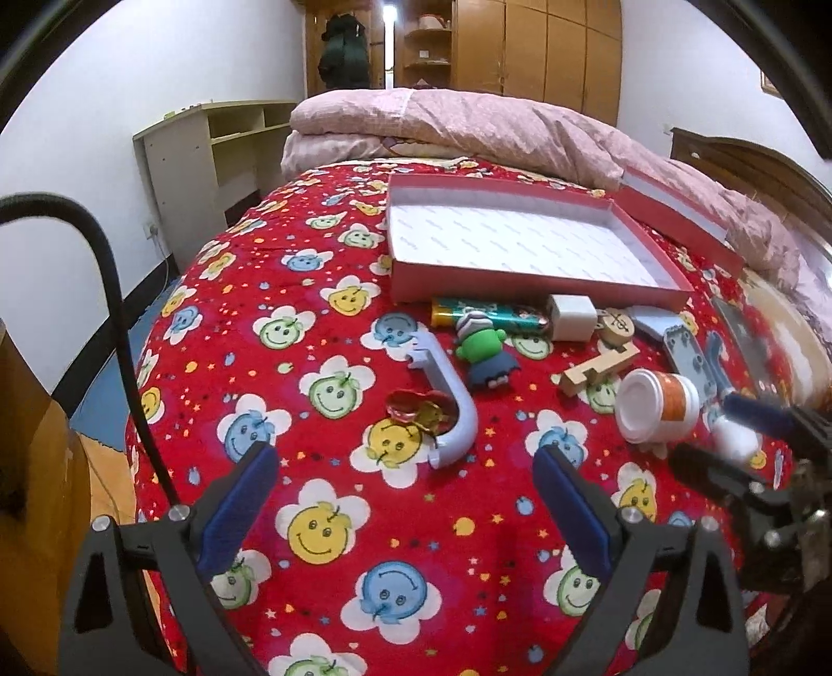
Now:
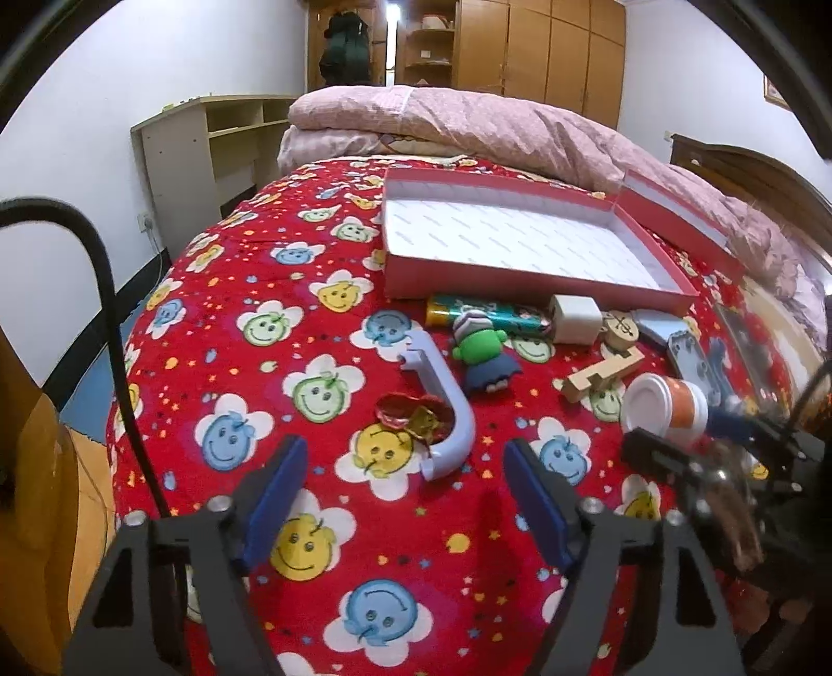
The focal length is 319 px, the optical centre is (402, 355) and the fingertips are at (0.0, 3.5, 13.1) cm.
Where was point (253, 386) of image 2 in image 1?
[271, 386]
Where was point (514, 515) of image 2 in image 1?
[516, 500]
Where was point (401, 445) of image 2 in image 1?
[410, 437]
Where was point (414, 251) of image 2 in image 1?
[418, 257]
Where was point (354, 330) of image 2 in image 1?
[364, 333]
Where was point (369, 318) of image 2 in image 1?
[378, 321]
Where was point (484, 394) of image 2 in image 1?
[486, 389]
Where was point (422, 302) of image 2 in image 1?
[427, 304]
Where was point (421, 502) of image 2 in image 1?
[430, 489]
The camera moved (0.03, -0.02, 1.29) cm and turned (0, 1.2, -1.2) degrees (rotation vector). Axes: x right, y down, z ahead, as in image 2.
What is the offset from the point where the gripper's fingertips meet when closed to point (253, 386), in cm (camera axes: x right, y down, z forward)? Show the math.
In image 1: (271, 386)
Lens distortion: small
Corrected for the turn = (271, 386) rotated by (0, -1.2, 1.2) degrees = (262, 383)
Parallax in x = 262 - 253 = 9 px, too small to triangulate
Estimated depth ≈ 14.9 cm
Right of the camera ≈ -7.6 cm
Down from the camera ≈ 1.5 cm
From the fingertips = (right, down, depth) - fingertips = (-7.6, 1.5, 14.9) - (0.0, 3.5, 13.1) = (-7.6, -2.0, 1.8) cm
Would the fingertips close on that exact spot? no
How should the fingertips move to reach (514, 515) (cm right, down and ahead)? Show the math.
In image 1: (516, 500)
Lens distortion: too large to triangulate
Estimated depth ≈ 11.8 cm
Right of the camera ≈ 4.8 cm
Down from the camera ≈ 6.8 cm
From the fingertips = (right, down, depth) - fingertips = (4.8, 6.8, 11.8) - (0.0, 3.5, 13.1) = (4.8, 3.3, -1.3) cm
Would the fingertips close on that exact spot? no
